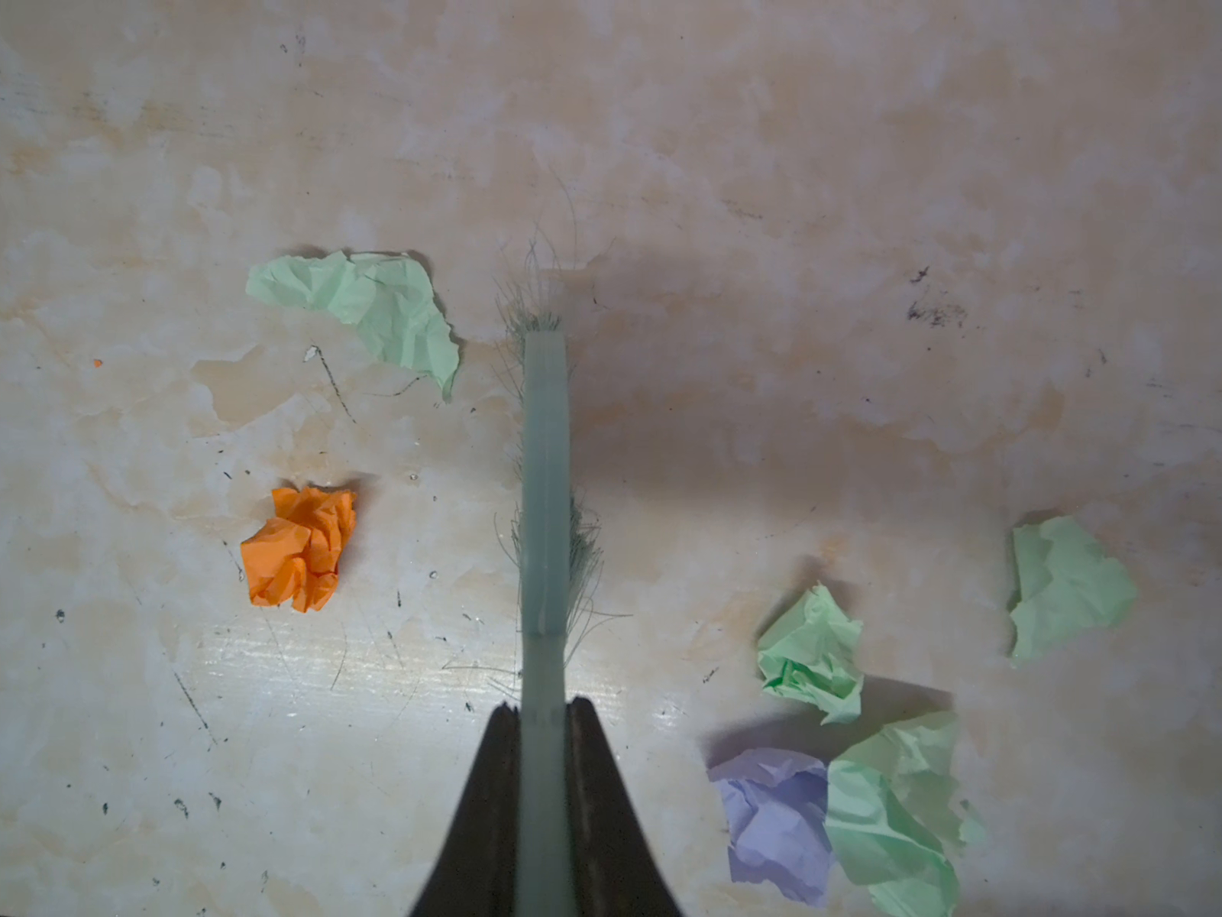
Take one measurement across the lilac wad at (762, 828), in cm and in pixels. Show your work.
Real size ~ 3.7 cm
Edges: (728, 831), (823, 824)
Size in the image = sqrt((823 - 728)**2 + (831 - 824)**2) = 95 px
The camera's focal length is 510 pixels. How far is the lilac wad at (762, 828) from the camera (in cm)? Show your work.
Distance from the camera = focal length * real size / size in the image = 510 * 3.7 / 95 = 19.9 cm
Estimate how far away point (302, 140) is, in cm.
21.6
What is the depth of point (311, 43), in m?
0.22
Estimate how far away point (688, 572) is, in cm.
22.1
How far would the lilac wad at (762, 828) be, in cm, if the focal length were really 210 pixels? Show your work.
Distance from the camera = focal length * real size / size in the image = 210 * 3.7 / 95 = 8.2 cm
